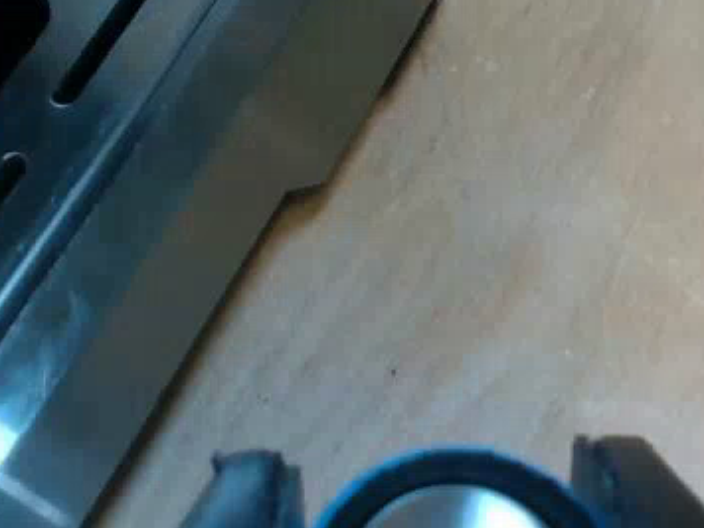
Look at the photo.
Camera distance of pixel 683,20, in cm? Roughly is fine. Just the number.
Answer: 29
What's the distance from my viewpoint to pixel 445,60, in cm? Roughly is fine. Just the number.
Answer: 29
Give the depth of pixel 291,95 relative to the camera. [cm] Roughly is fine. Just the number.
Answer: 24
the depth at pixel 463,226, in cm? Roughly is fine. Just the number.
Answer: 27
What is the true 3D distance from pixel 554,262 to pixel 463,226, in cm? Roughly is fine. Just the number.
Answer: 2
